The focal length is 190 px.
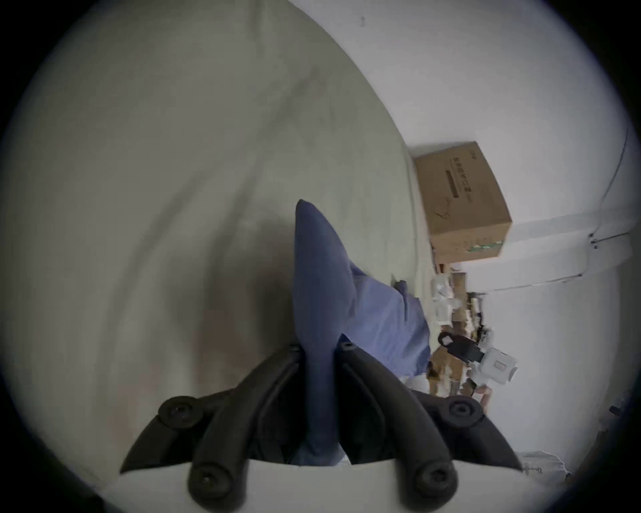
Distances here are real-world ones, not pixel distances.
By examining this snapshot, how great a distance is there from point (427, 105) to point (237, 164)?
1115mm

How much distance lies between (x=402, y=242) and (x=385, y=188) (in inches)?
5.37

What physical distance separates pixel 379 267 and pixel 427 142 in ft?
3.673

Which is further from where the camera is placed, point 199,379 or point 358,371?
point 199,379

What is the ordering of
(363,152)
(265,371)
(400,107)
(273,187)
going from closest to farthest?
(265,371) → (273,187) → (363,152) → (400,107)

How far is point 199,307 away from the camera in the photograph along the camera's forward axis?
10.2 centimetres

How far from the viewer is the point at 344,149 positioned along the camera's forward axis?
27.3 cm

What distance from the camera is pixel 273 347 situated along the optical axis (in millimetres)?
136

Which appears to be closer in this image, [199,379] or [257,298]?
[199,379]

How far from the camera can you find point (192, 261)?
103mm

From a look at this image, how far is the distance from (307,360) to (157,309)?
0.092 meters

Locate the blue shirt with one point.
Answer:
[318, 295]

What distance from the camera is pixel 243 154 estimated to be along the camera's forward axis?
13.7 cm

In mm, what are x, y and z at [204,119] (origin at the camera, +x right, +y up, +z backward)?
(-95, 114, -109)

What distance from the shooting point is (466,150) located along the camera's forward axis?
83.9 cm

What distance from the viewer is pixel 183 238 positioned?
3.97 inches

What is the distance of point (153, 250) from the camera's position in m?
0.087

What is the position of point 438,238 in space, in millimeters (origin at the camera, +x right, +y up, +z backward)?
(636, 103, -900)
